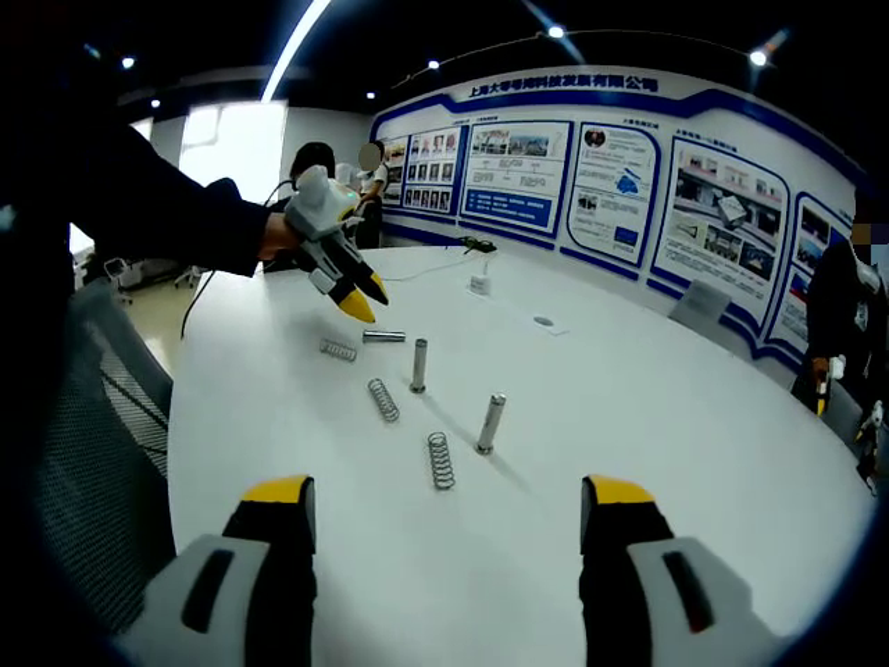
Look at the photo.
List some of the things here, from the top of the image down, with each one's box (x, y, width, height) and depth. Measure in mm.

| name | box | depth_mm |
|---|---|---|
| blue white wall poster | [461, 121, 109, 114] | 2264 |
| blue white wall poster | [568, 124, 89, 141] | 1642 |
| blue white wall poster | [404, 126, 57, 88] | 2983 |
| blue white wall poster | [382, 136, 25, 70] | 3497 |
| white power adapter | [468, 258, 24, 38] | 611 |
| silver metal pin | [363, 329, 43, 14] | 373 |
| silver metal pin | [410, 338, 18, 55] | 299 |
| metal spring | [319, 339, 38, 24] | 341 |
| metal spring | [368, 378, 32, 44] | 284 |
| silver metal pin | [476, 393, 31, 61] | 214 |
| metal spring | [428, 432, 28, 59] | 228 |

